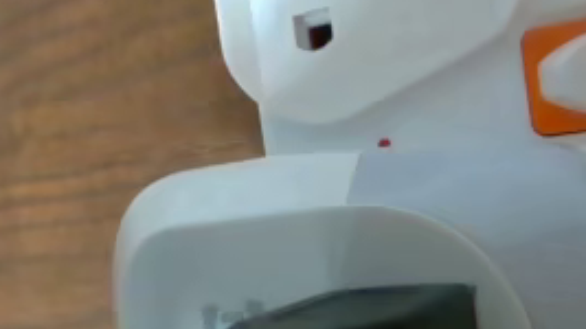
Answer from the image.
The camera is 13.4 centimeters above the table.
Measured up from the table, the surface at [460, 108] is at 2.7 centimeters.
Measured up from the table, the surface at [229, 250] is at 5.9 centimeters.
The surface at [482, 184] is 5.4 centimeters above the table.
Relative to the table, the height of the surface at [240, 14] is 3.0 centimeters.
